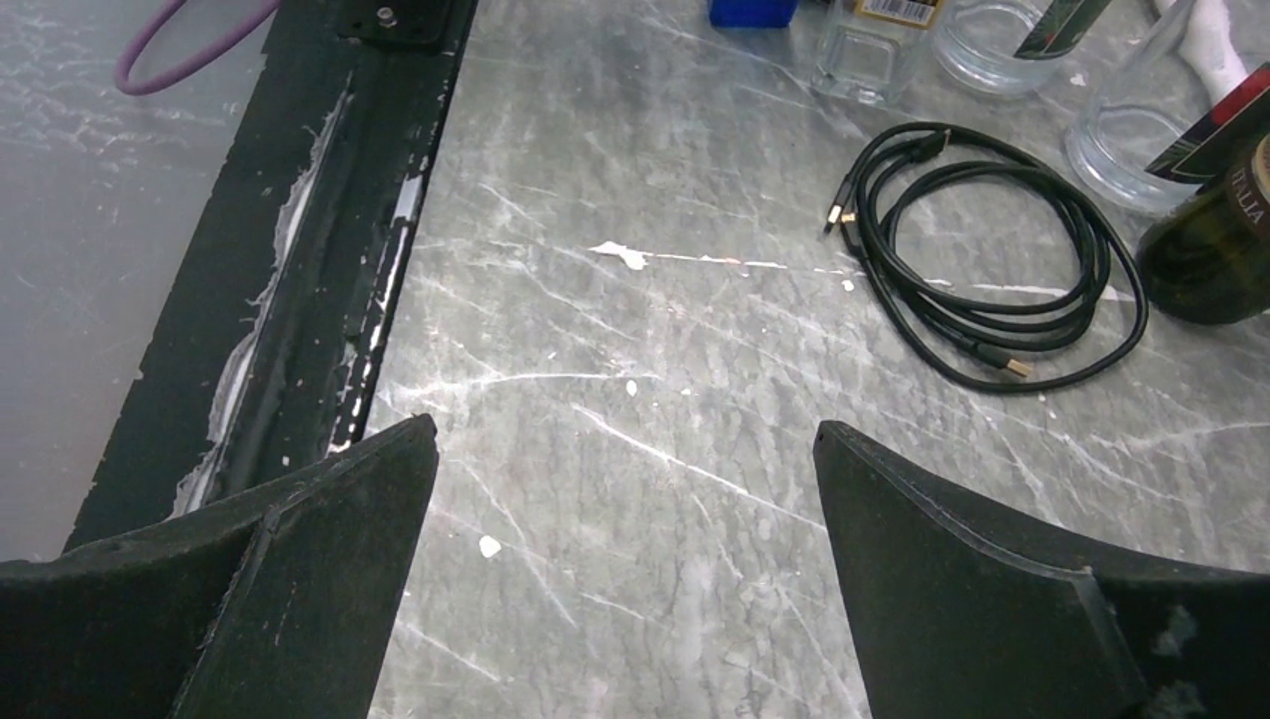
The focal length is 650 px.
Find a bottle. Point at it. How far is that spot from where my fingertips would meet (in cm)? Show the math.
Where the fingertips would meet: at (621, 438), depth: about 14.9 cm
Bottle: at (875, 38), depth: about 40.0 cm
Ahead = object depth - fingertip depth = 40.0 - 14.9 = 25.1 cm
Right of the fingertips: about 14.7 cm
Down from the fingertips: about -21.6 cm
Straight-line distance = sqrt(ahead^2 + right^2 + down^2) = sqrt(25.1^2 + 14.7^2 + (-21.6)^2) = 36.2 cm
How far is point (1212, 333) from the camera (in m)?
0.382
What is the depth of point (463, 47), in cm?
44.4
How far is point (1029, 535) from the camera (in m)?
0.081
